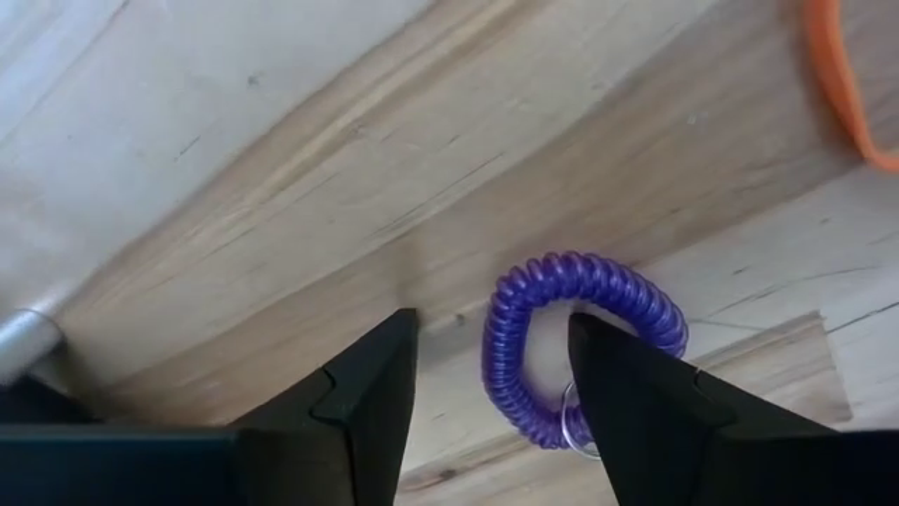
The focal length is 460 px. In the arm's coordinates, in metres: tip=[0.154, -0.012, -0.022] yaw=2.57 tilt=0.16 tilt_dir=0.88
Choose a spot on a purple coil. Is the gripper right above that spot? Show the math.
Purple coil: pixel (587, 279)
Going straight down, the gripper lands at: (494, 335)
Offset right in the picture ≈ 0.016 m
Offset up in the picture ≈ 0.026 m
Picture right, in the arm's axes = (cos(yaw), sin(yaw)) = (cos(2.57), sin(2.57)) = (-0.841, 0.541)
Picture up, in the arm's axes = (-sin(yaw), cos(yaw)) = (-0.541, -0.841)
Move = offset right × picture right + offset up × picture up = 0.016 × (-0.841, 0.541) + 0.026 × (-0.541, -0.841) = (-0.028, -0.013) m
Target = tip + move = (0.154, -0.012) + (-0.028, -0.013) = (0.126, -0.025) m
Length of the move = √((-0.028)² + (-0.013)²) = 0.031 m
Lined up (within 0.02 m)? 0.031 ≥ 0.02, so no
